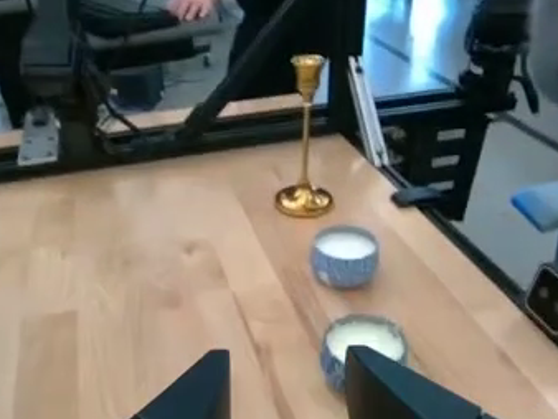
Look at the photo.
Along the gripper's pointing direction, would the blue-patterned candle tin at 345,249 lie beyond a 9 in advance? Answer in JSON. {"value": true}
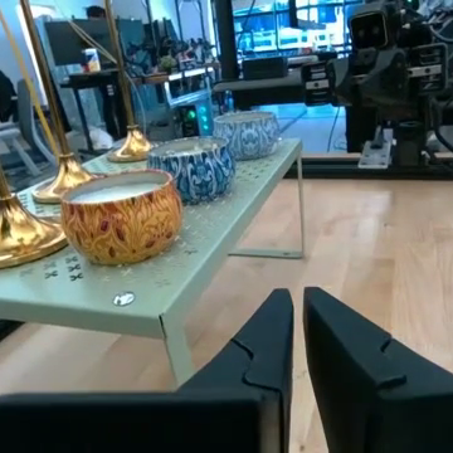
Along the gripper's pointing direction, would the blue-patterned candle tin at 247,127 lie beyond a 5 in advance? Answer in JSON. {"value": true}
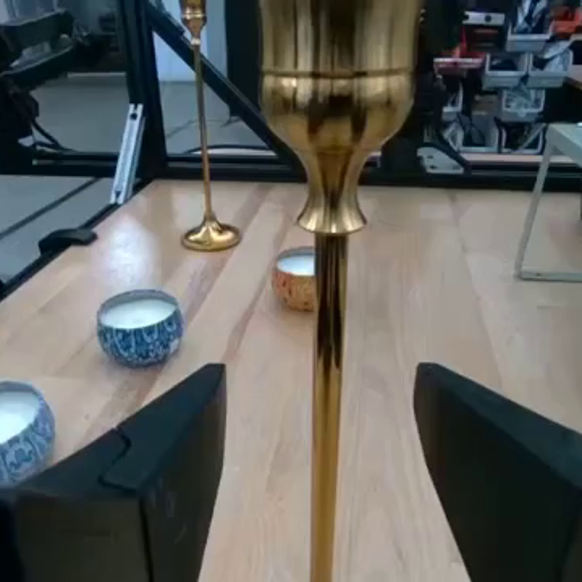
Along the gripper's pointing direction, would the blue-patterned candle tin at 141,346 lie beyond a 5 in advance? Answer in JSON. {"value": true}
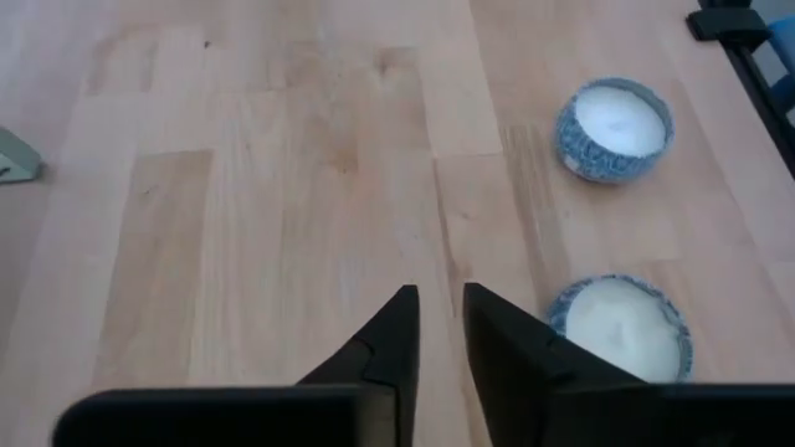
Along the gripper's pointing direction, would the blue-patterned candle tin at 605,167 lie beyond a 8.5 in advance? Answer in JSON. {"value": false}
